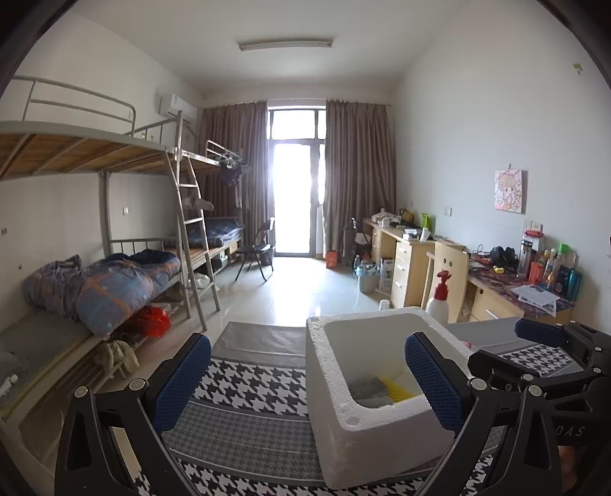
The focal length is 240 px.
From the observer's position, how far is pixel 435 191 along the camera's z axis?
228.3 cm

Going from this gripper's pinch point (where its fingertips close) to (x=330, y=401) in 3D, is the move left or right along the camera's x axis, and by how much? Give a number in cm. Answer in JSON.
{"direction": "right", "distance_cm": 2.0}

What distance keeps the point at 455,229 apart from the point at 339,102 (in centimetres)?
282.4

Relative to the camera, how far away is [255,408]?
318 millimetres

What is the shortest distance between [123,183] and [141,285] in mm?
1732

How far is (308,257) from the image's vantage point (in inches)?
158.57

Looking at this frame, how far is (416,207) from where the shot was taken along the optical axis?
9.202 ft

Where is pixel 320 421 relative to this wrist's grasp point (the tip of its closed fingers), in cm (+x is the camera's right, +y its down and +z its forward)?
(1.5, 13.5, 8.6)

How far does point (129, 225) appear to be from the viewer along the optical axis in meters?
2.13

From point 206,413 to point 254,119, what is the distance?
13.360 feet

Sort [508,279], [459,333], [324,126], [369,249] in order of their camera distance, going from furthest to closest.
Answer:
[324,126], [369,249], [508,279], [459,333]

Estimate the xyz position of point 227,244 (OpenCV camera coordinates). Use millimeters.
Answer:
(-1084, -284, 3066)

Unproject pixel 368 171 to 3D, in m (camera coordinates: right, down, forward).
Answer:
(1.000, -1.540, 3.526)

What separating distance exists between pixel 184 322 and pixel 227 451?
191.5 cm

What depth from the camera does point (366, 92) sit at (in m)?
3.13

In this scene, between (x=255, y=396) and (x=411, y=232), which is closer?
(x=255, y=396)

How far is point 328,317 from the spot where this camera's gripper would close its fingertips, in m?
0.17

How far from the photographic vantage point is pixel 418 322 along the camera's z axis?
29.5 centimetres

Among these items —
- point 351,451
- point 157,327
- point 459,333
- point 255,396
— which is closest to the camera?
point 351,451

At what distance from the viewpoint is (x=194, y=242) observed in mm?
2611

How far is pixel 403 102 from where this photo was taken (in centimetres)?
275.7

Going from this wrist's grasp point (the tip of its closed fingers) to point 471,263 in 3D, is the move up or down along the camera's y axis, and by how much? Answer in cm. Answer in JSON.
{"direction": "up", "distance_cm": 4.8}

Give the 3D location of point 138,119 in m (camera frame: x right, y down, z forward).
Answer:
(-2.056, -1.776, 1.887)

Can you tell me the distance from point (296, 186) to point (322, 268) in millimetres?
1442

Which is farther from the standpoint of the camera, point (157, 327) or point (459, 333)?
point (157, 327)

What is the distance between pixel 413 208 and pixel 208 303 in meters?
2.81
